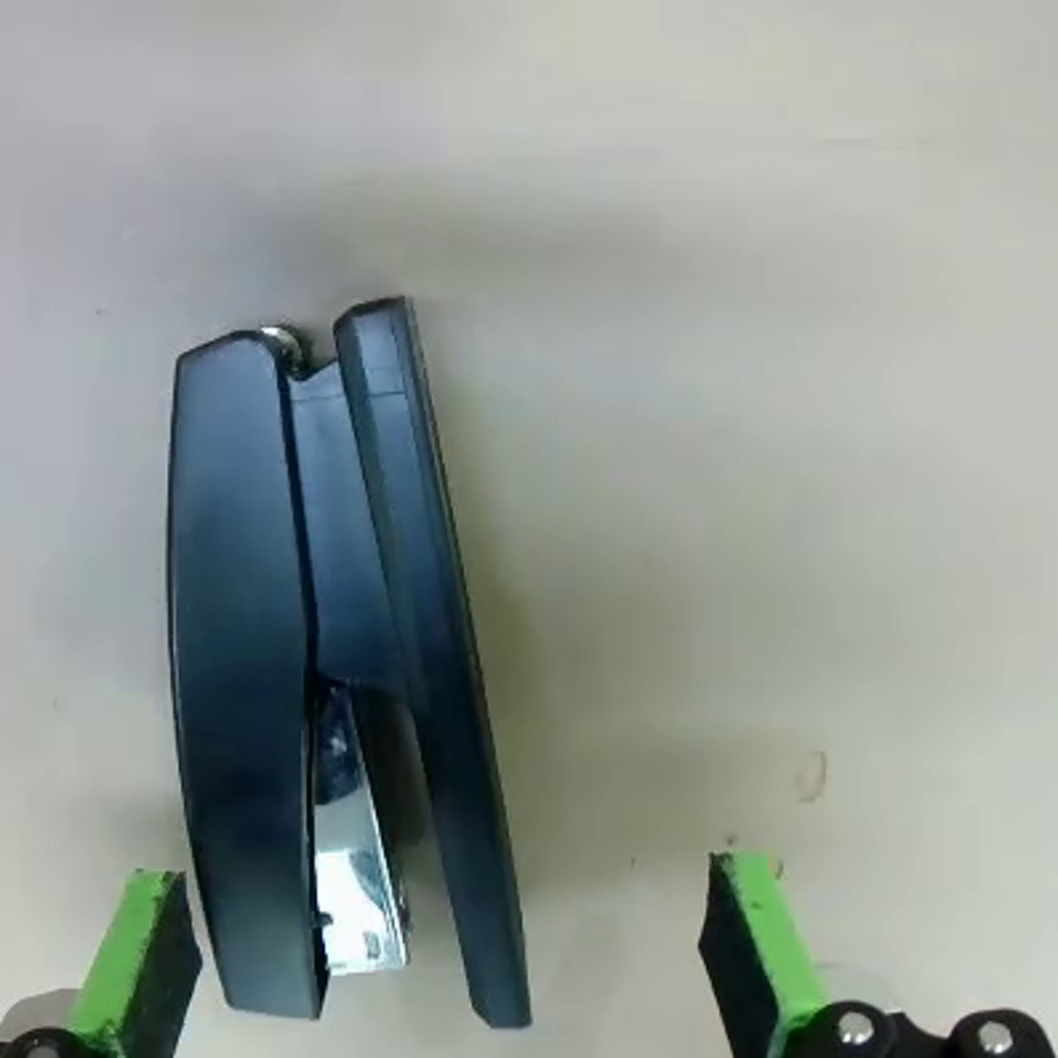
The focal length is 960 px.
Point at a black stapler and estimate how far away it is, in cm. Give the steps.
Position in the image: (318, 616)
Edges: (176, 709), (476, 659)
Span in pixels = √((476 − 176)² + (709 − 659)²) = 304 px
Actual span ≈ 4.5 cm
Depth = focal length × actual span ÷ span in pixels = 960 × 4.5 ÷ 304 = 14.2 cm
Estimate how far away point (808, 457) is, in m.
0.157
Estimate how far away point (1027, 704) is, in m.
0.174
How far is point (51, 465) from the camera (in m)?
0.155
